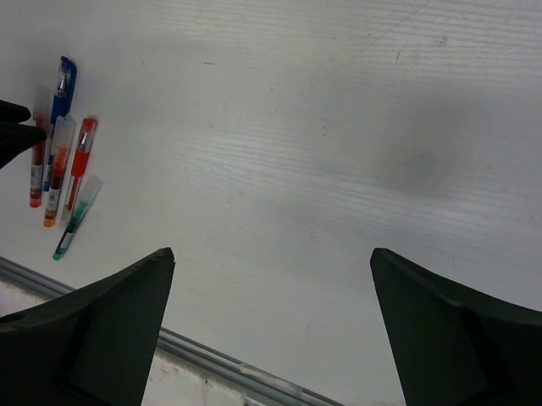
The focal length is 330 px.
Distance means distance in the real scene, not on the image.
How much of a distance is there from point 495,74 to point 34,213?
457 millimetres

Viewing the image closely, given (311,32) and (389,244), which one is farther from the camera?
(389,244)

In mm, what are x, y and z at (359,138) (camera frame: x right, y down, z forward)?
(54, -43, 214)

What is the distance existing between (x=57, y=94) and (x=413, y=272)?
0.330 m

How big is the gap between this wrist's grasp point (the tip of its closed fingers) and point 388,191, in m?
0.107

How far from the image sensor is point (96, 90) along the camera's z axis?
0.940ft

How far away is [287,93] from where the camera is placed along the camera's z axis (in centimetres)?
22.2

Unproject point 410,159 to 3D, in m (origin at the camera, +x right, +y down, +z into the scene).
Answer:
(0.084, -0.028, 0.206)

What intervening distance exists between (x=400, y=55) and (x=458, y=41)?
0.096 ft

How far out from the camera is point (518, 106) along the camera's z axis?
17.6 cm

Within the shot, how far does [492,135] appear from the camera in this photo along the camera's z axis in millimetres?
185

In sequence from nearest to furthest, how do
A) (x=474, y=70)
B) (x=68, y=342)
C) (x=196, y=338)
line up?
1. (x=68, y=342)
2. (x=474, y=70)
3. (x=196, y=338)

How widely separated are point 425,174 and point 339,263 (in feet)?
0.291

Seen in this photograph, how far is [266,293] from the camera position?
286mm

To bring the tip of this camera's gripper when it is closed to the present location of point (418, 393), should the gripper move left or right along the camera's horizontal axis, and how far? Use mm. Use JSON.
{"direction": "right", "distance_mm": 46}

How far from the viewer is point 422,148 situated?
201mm

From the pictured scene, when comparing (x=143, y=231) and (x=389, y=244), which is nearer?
(x=389, y=244)

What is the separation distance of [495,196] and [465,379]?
5.99 inches

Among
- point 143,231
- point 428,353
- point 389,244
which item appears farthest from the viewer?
point 143,231

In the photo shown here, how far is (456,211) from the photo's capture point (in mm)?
205

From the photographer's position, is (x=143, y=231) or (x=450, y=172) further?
(x=143, y=231)

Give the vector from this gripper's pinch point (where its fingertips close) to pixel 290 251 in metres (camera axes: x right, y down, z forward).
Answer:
(0.014, 0.013, 0.114)

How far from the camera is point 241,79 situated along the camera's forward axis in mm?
232

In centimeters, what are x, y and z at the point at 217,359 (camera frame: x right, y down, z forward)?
(-6.0, 15.9, 34.2)

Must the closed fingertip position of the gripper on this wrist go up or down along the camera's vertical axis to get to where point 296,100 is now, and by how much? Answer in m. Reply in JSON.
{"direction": "up", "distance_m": 0.093}

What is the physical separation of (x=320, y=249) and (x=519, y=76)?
15.9 cm

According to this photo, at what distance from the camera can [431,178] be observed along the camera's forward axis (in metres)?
0.204
